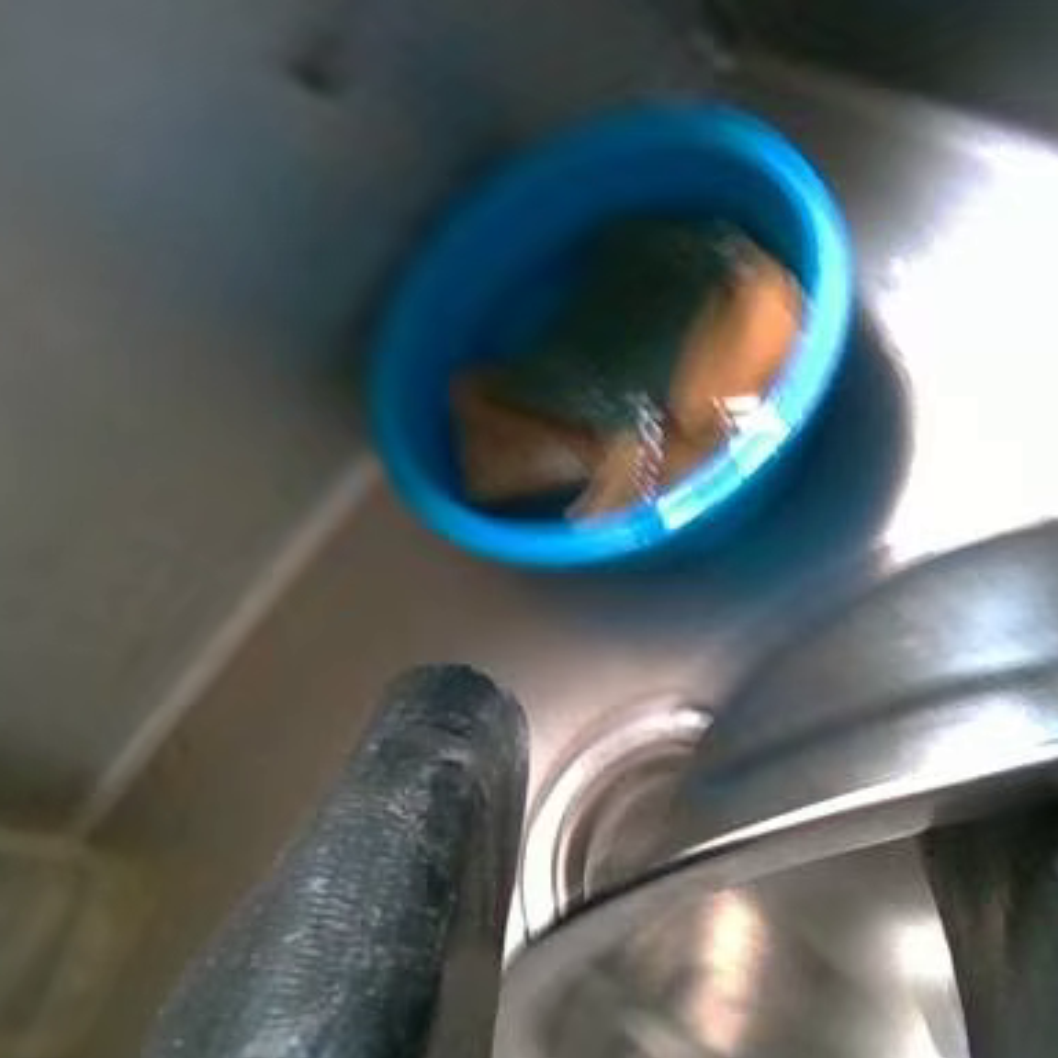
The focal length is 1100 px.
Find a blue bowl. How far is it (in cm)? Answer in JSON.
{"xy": [489, 282], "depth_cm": 38.1}
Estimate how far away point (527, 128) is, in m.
0.394
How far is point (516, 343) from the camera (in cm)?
38.6
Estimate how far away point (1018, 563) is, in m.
0.092
